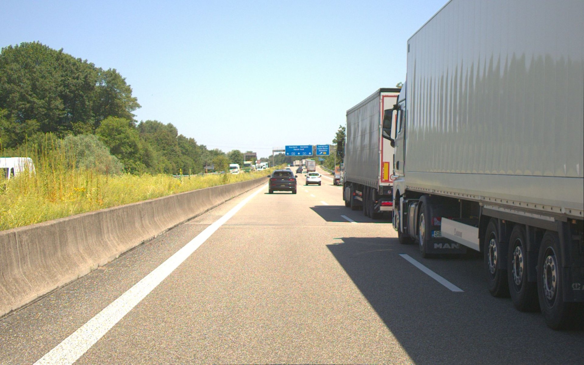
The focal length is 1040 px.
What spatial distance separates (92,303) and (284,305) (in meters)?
2.21

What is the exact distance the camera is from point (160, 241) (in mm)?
22030

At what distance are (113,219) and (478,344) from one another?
9.93 m

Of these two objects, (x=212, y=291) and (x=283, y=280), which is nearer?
(x=212, y=291)

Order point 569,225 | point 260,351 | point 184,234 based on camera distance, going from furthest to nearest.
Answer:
1. point 184,234
2. point 569,225
3. point 260,351

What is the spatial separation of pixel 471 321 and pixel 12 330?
4.54 meters

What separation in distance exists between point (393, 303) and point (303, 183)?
60.2 m

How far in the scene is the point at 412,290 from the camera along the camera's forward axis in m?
13.4

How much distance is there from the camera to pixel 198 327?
10.3m

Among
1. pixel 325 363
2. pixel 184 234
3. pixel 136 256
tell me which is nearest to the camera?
pixel 325 363

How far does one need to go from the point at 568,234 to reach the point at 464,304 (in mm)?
2860

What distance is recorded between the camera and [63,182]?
18877 millimetres

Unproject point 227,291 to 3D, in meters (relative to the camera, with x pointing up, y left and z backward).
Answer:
(-1.41, 0.79, -13.16)

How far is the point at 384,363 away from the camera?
820 cm

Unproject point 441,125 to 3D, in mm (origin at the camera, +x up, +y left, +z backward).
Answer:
(869, -2477, -17020)

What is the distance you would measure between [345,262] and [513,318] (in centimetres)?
659

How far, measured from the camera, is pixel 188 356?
8.54 m

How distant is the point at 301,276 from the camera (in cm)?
1498

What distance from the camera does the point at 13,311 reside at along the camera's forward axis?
34.9ft

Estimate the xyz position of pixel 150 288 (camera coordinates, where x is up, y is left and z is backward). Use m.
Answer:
(-1.41, 1.80, -13.41)

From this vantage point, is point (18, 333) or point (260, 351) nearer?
point (260, 351)

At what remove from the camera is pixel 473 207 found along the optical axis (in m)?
16.5

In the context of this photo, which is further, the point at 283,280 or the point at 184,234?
the point at 184,234
